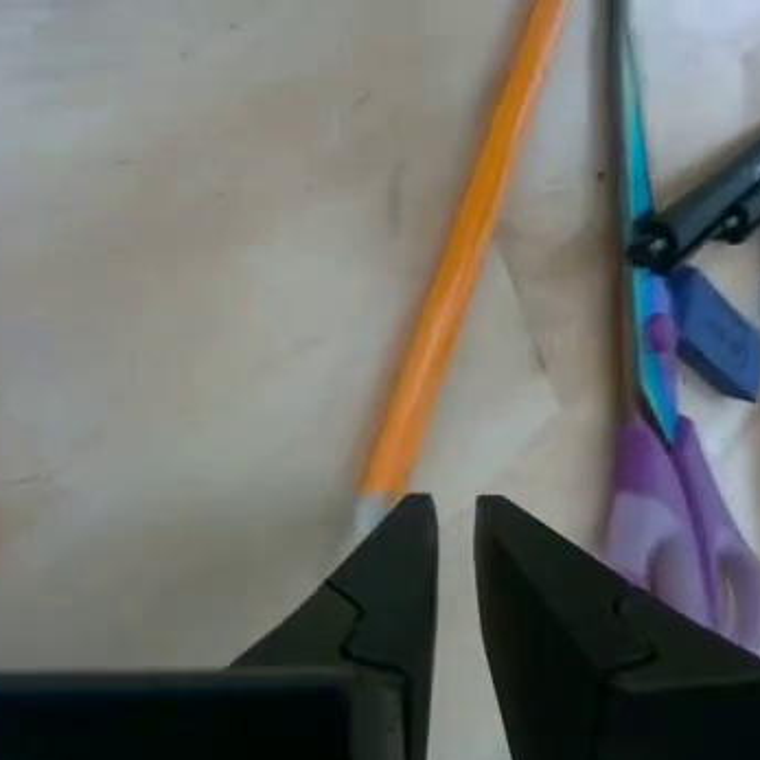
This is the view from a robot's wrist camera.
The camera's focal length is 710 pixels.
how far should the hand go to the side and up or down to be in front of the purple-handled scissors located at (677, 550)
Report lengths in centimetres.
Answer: right by 6 centimetres, then down by 3 centimetres
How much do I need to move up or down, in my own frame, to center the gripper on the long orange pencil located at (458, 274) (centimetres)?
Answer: up by 3 centimetres
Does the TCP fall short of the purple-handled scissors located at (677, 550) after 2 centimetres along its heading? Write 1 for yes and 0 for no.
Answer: 1
